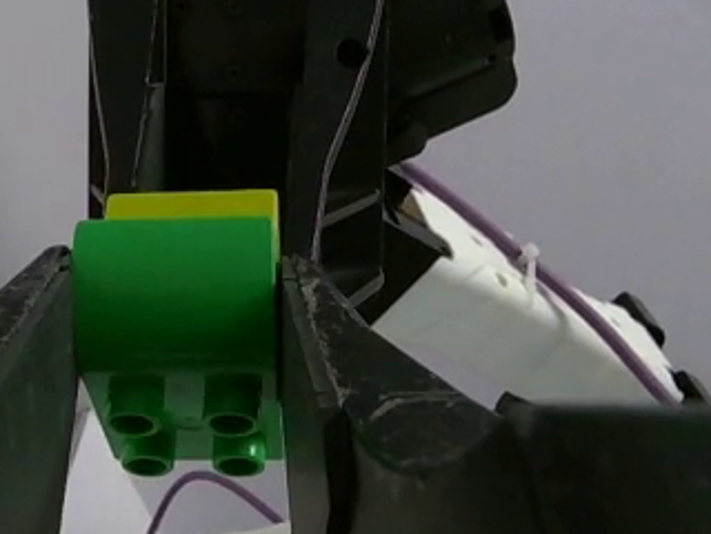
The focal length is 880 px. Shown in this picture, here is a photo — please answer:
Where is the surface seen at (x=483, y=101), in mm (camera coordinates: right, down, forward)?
(48, -63, 339)

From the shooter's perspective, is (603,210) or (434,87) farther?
(603,210)

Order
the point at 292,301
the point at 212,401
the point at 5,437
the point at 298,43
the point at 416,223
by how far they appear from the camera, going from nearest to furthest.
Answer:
1. the point at 5,437
2. the point at 292,301
3. the point at 212,401
4. the point at 298,43
5. the point at 416,223

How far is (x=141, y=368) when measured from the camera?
135mm

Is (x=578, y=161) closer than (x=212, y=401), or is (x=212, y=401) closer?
(x=212, y=401)

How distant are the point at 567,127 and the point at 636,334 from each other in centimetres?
32.1

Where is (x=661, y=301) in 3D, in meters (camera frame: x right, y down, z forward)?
(0.265, 0.028, 0.827)

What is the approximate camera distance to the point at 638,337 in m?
0.486

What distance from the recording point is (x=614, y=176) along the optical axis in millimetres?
783

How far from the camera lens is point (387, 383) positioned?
3.61 inches

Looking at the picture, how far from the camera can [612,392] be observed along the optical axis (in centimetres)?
46.6

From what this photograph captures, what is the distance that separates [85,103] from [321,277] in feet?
2.117

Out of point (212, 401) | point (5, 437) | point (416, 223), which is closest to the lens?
point (5, 437)

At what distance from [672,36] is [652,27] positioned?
18 mm

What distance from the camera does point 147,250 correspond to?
13.2 cm

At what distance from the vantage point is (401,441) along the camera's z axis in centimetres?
7.4

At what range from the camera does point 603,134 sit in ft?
2.525

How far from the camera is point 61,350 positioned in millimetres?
119

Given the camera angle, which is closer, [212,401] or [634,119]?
[212,401]

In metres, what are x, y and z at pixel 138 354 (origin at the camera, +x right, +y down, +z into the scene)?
(-0.034, 0.014, 0.134)

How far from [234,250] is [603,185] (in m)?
0.694

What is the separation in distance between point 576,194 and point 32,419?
2.376ft
